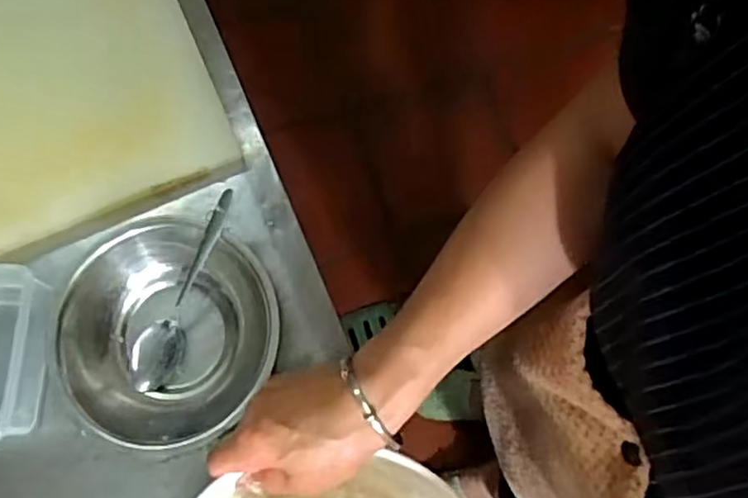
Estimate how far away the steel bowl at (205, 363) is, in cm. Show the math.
Edges: (164, 215), (164, 452)
Real size ≈ 18.0 cm
Apparent size = 452 - 215 = 237 px
Focal length ≈ 660 px
Distance = focal length * real size / apparent size = 660 * 18.0 / 237 = 50.1 cm
